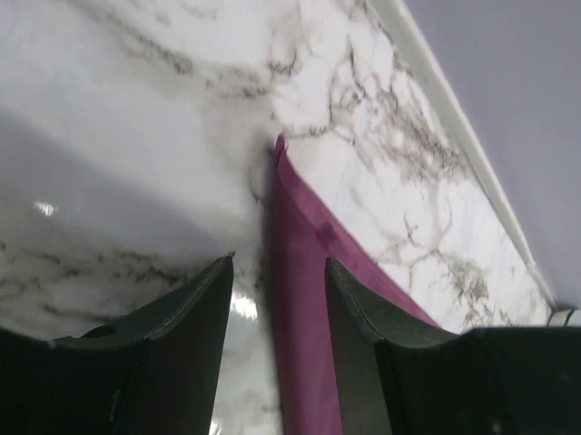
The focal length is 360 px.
From where this photo was taken, how far away is pixel (225, 309), in inches? Use a full sentence.
The camera sees pixel (225, 309) at a depth of 5 inches.
In this image, is pixel (539, 85) over 20 inches away from the camera?
No
whats closer to the camera pixel (123, 420) or pixel (282, 372)
Use a full sentence.
Of pixel (123, 420) and pixel (282, 372), the one in front from the camera's view is pixel (123, 420).
Estimate the distance between the camera and pixel (22, 161). (Unit: inches) Use a full sentence.
By my estimate, pixel (22, 161) is 4 inches from the camera.
Q: distance between pixel (22, 161) and pixel (539, 85), in inches? Use a full sentence.
A straight line from pixel (22, 161) to pixel (539, 85) would be 11 inches long.
Estimate how far from the lens pixel (345, 198) is. (Unit: inches) Use a full sentence.
Pixel (345, 198) has a depth from the camera of 8 inches.
What's the range from the camera to pixel (255, 168), in inches? Use a full sentence.
The z-distance from the camera to pixel (255, 168) is 6 inches.
